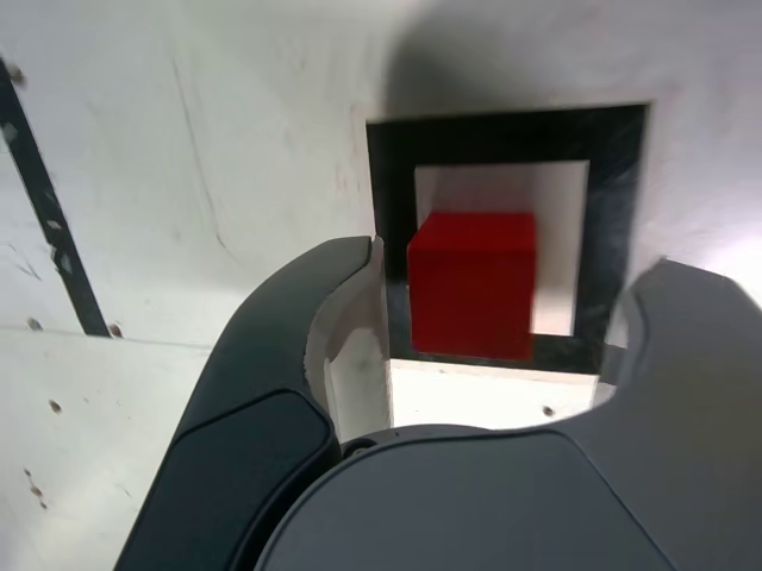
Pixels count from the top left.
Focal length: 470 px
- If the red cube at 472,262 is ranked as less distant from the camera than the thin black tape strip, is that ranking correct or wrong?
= correct
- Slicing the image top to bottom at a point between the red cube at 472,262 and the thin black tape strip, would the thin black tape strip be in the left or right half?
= left
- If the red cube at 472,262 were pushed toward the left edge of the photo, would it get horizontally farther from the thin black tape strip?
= no
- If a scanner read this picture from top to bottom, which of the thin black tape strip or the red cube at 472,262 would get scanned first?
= the thin black tape strip
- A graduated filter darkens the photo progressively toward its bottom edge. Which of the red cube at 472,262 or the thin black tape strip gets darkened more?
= the red cube
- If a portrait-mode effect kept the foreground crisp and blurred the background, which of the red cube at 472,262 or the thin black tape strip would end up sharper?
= the red cube
